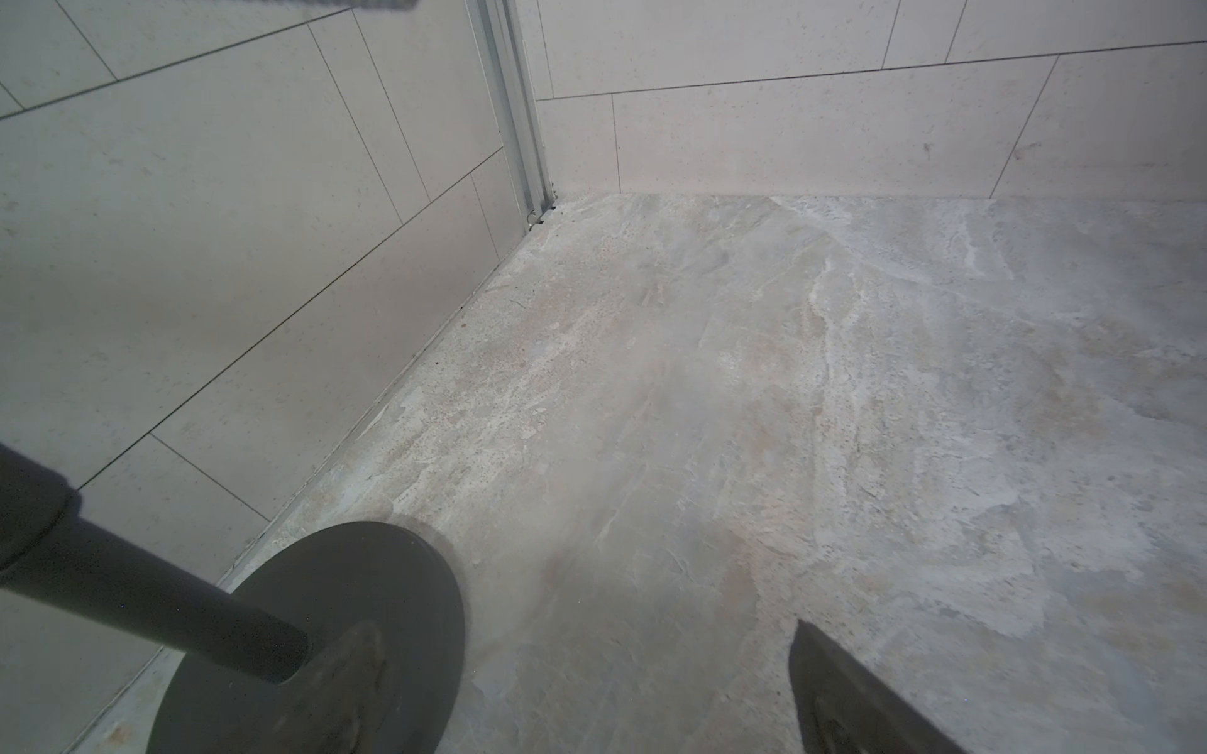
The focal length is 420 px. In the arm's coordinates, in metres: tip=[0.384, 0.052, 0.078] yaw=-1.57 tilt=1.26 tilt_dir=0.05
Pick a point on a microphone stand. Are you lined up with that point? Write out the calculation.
Microphone stand: at (314, 639)
Spot straight below the gripper: (618, 707)
Offset right in the picture ≈ -0.114 m
Offset up in the picture ≈ 0.020 m
Picture right, in the arm's axes = (cos(yaw), sin(yaw)) = (cos(-1.57), sin(-1.57)) = (0.001, -1.000)
Picture up, in the arm's axes = (-sin(yaw), cos(yaw)) = (1.000, 0.001)
Move = offset right × picture right + offset up × picture up = -0.114 × (0.001, -1.000) + 0.020 × (1.000, 0.001) = (0.020, 0.114) m
Goal = tip + move = (0.384, 0.052) + (0.020, 0.114) = (0.404, 0.166) m
Length of the move = √(0.020² + 0.114²) = 0.116 m
Lined up (within 0.02 m)? 0.116 ≥ 0.02, so no
